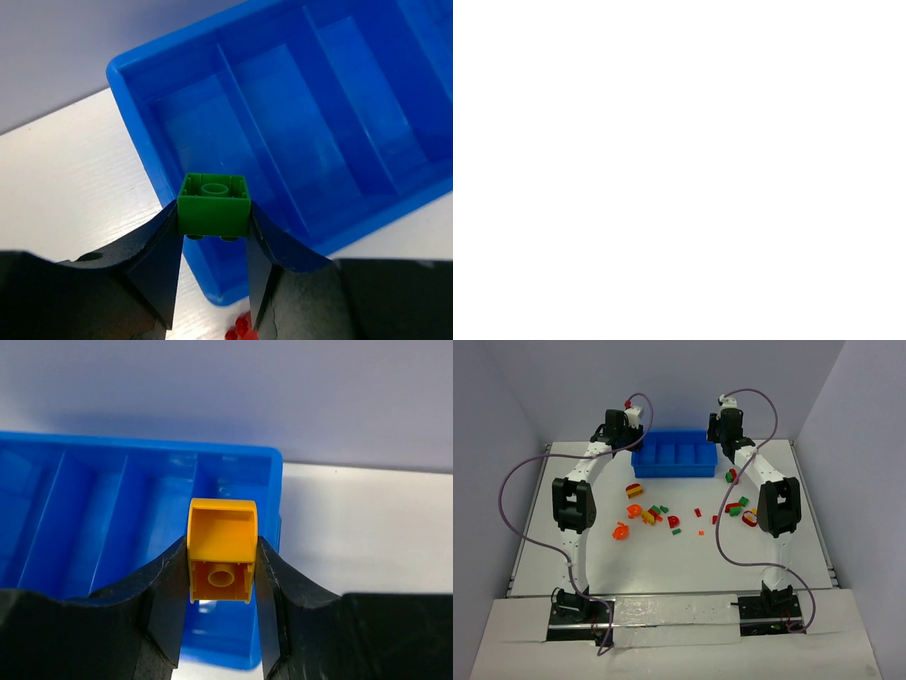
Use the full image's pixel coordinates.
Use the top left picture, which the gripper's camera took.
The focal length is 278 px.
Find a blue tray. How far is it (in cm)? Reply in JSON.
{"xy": [138, 106], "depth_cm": 21.7}
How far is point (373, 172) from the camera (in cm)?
24.8
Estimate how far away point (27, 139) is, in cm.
28.1
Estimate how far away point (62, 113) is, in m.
0.285
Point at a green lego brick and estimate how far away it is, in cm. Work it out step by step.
Position in the image: (213, 205)
Edges: (177, 204), (249, 207)
Apparent size = √((249 − 177)² + (207 − 204)²) = 72 px
Actual size ≈ 3.2 cm
Depth = focal length × actual size / apparent size = 278 × 3.2 / 72 = 12.4 cm
